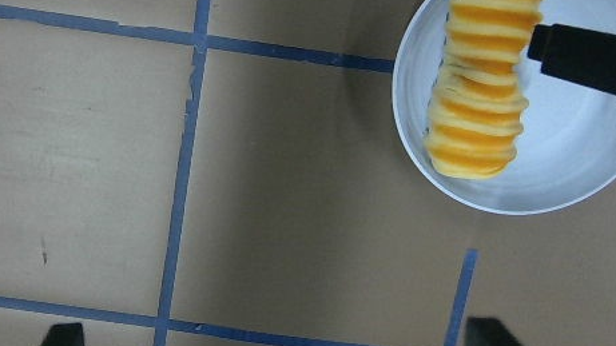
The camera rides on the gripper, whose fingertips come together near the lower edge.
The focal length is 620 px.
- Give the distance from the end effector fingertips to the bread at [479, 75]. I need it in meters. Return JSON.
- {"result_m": 0.317}
